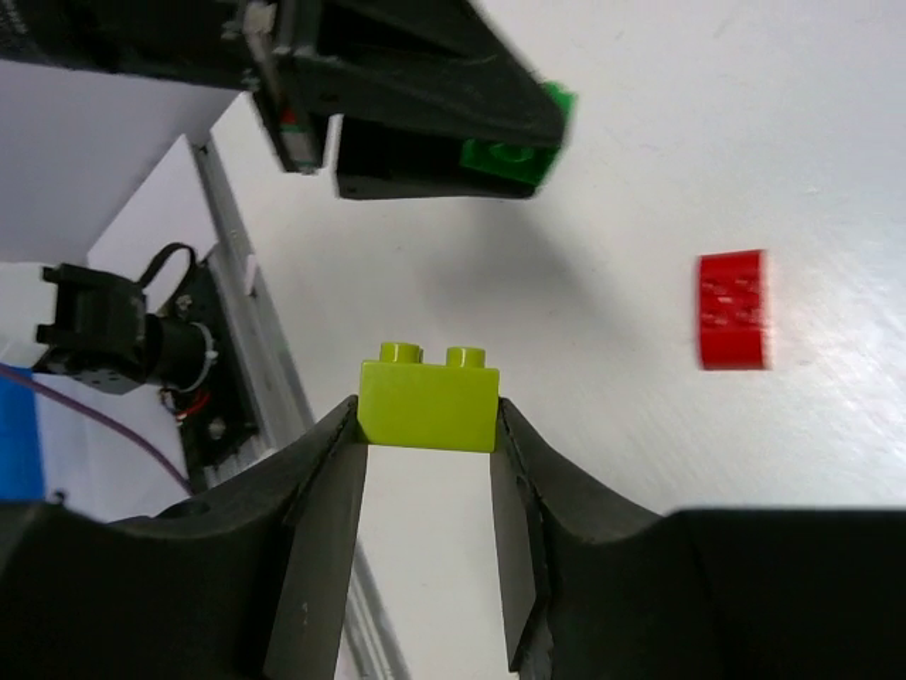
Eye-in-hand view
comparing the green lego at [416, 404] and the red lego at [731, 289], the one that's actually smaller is the green lego.
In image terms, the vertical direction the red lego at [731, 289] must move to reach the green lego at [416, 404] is down.
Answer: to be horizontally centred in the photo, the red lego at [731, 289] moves left.
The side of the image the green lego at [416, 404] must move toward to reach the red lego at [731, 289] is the right.
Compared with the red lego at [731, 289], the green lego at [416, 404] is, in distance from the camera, closer.
